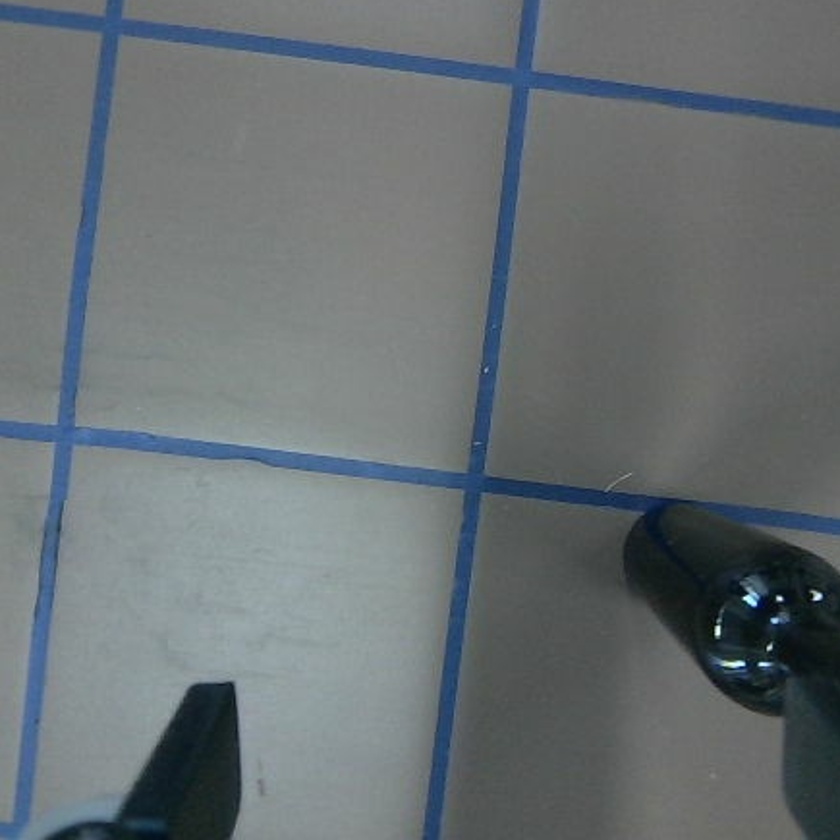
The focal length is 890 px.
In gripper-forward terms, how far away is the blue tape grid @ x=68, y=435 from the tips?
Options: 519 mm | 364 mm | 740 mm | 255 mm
364 mm
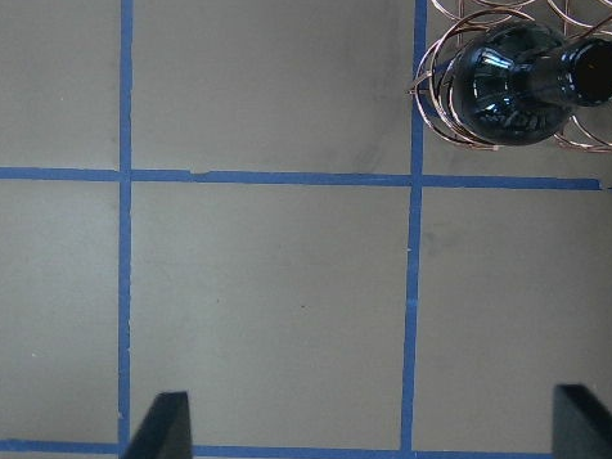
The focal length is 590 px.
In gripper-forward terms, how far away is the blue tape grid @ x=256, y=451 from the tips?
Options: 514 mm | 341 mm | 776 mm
341 mm
